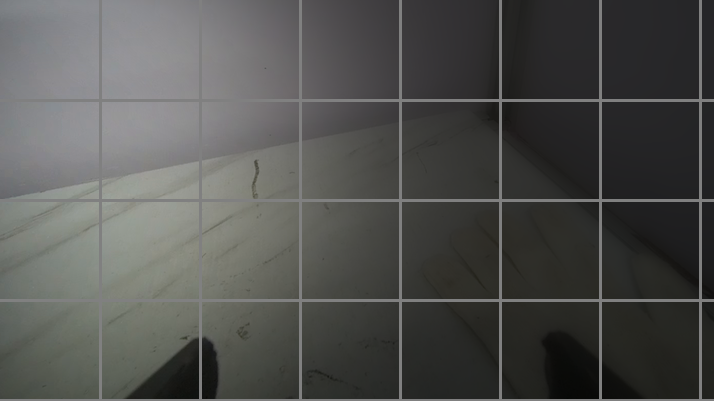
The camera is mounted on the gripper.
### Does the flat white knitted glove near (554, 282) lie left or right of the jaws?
Going by the photo, right.

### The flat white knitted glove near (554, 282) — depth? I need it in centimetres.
About 23.4 cm from the camera.

